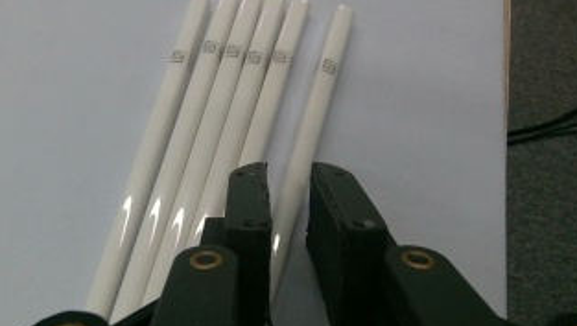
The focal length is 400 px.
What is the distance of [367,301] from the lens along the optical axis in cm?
7.5

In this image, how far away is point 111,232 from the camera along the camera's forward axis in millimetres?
109

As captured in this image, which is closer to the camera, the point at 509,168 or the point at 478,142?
the point at 478,142

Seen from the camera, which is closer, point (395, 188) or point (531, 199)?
point (395, 188)

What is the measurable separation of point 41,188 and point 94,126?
2.6 centimetres

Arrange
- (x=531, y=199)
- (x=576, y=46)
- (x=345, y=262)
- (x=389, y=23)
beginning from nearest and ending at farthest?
(x=345, y=262), (x=389, y=23), (x=531, y=199), (x=576, y=46)

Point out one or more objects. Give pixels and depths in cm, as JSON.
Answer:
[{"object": "outermost chopstick", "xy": [314, 122], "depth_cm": 13.1}]

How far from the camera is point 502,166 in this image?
0.417 ft

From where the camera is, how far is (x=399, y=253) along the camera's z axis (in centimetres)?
7.2

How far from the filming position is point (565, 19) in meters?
1.059

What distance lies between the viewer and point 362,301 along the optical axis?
7.5cm

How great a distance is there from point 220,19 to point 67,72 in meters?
0.059

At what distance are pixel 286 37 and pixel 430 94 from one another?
53 mm

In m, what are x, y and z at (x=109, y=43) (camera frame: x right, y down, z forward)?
(-0.067, -0.045, 0.146)

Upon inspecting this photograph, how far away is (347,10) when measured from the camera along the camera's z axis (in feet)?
0.502

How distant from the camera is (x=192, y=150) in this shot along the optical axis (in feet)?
0.394

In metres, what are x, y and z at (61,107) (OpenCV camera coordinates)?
(-0.078, -0.019, 0.132)

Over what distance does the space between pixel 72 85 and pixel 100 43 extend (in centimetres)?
2.1
